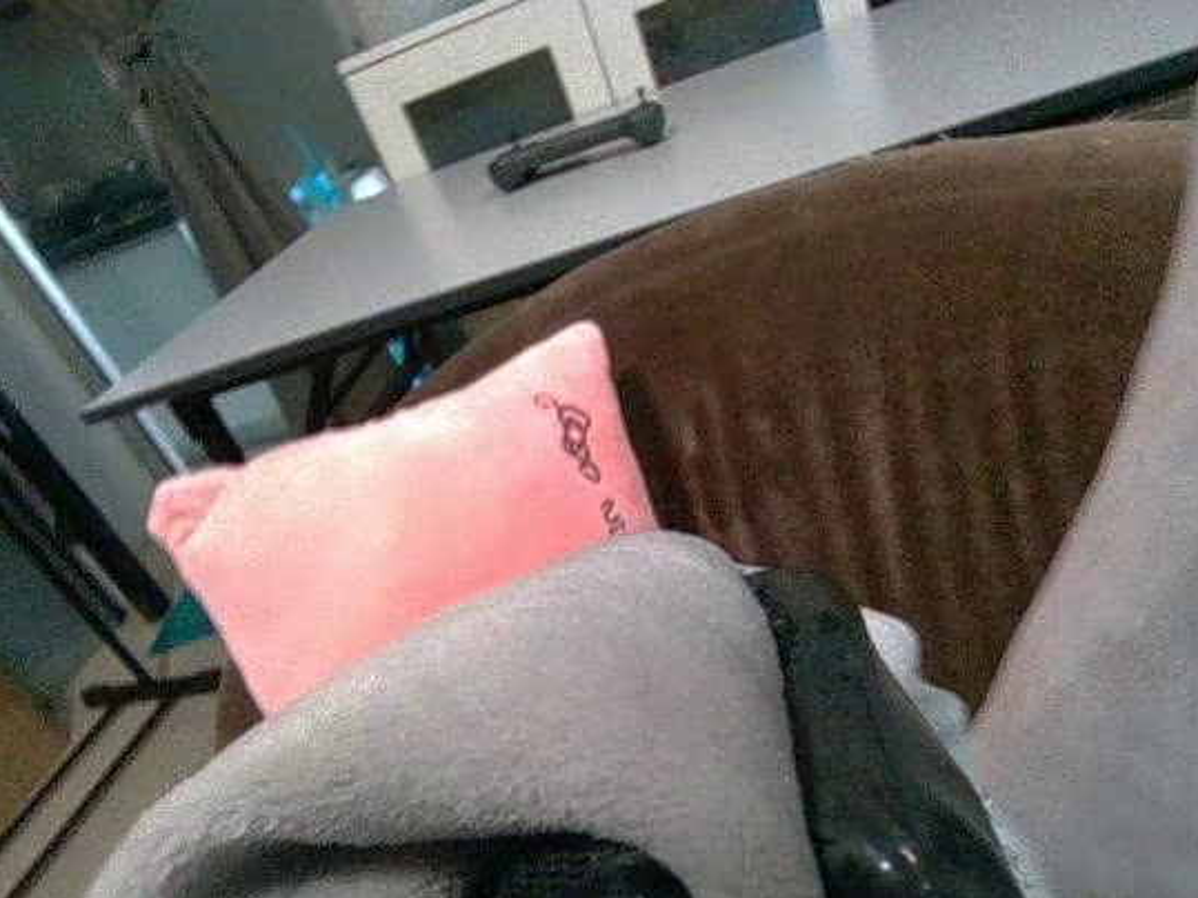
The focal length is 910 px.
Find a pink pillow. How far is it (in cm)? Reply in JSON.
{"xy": [316, 550], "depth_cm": 48.0}
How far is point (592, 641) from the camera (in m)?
0.06
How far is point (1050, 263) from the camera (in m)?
0.51
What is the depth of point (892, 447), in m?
0.56
